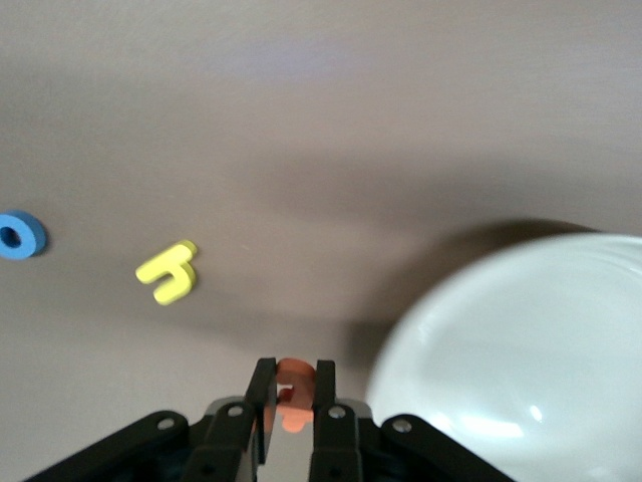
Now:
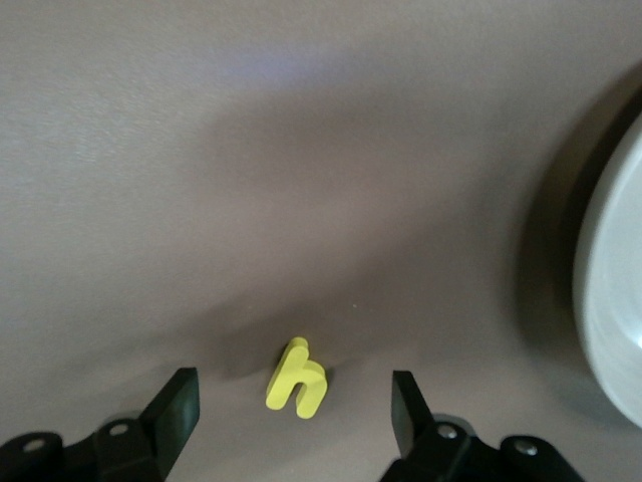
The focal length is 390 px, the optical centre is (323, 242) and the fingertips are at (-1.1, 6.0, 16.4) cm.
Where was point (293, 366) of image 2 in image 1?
[173, 258]
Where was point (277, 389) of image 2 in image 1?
[150, 267]
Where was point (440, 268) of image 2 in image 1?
[322, 261]
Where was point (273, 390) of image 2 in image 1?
[146, 266]
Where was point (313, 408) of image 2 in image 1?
[169, 297]
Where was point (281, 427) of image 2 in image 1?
[136, 297]
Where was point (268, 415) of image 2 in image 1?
[133, 281]
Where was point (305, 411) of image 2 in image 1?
[162, 296]
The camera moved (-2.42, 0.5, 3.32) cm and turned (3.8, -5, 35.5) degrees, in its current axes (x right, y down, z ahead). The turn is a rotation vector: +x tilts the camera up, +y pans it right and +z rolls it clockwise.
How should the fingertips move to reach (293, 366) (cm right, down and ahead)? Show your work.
In image 1: (173, 258)
Lens distortion: small
With the camera's turn undone = (173, 258) rotated by (-3.8, 5, -35.5) degrees = (251, 355)
Disparity in x = 251 - 293 = -42 px
Pixels from centre = 251 - 323 = -72 px
Depth = (focal length * move right - pixels from centre * move ahead) / disparity = (390 * (-2.42) - (-72) * 3.32) / (-42) = (-943.8 - (-239.04)) / (-42) = -704.76 / (-42) = 16.8 cm
Right of the camera = (x - centre x) * depth / focal length = (293 - 323) * 16.8 / 390 = -1.3 cm
Down from the camera = (y - centre y) * depth / focal length = (366 - 242) * 16.8 / 390 = 5.3 cm
Offset = (right, down, depth) - fingertips = (-1.3, 5.3, 16.8) - (-1.1, 6.0, 16.4) = (-0.2, -0.7, 0.4) cm
Would the fingertips close on that exact spot? yes
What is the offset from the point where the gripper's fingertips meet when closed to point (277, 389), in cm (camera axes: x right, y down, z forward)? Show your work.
In image 1: (150, 267)
Lens distortion: small
With the camera's turn undone = (150, 267) rotated by (-3.8, 5, -35.5) degrees = (238, 375)
Disparity in x = 238 - 277 = -39 px
Pixels from centre = 238 - 323 = -85 px
Depth = (focal length * move right - pixels from centre * move ahead) / disparity = (390 * (-2.42) - (-85) * 3.32) / (-39) = (-943.8 - (-282.2)) / (-39) = -661.6 / (-39) = 17.0 cm
Right of the camera = (x - centre x) * depth / focal length = (277 - 323) * 17.0 / 390 = -2.0 cm
Down from the camera = (y - centre y) * depth / focal length = (389 - 242) * 17.0 / 390 = 6.4 cm
Offset = (right, down, depth) - fingertips = (-2.0, 6.4, 17.0) - (-1.1, 6.0, 16.4) = (-0.9, 0.4, 0.6) cm
Would the fingertips close on that exact spot? maybe
